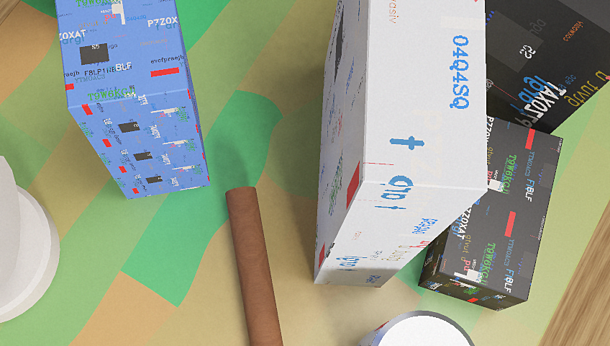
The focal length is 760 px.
Input: How long would a straight line from point (534, 12) to the box located at (498, 223) be? I need it in millimeters. No need to be exact. Number only.
Output: 156
Input: Who's farther from the camera here, the box located at (498, 223) or point (96, 139)?
Output: box located at (498, 223)
Input: Let me know the depth of point (21, 220). I need it in millimeters. No need to be exact. Number only.
Output: 575
Input: Estimate how far from the lens point (109, 226) is. I need it in millimeters. No need to be exact. Number only.
Output: 613
Input: Tell me the distance from the camera to point (534, 12). I need it in millimeters. No need to be exact. Number only.
Output: 486
Input: What distance is there between point (465, 344) and point (21, 220)? I need it in millimeters. No need to be exact. Number only.
Output: 336
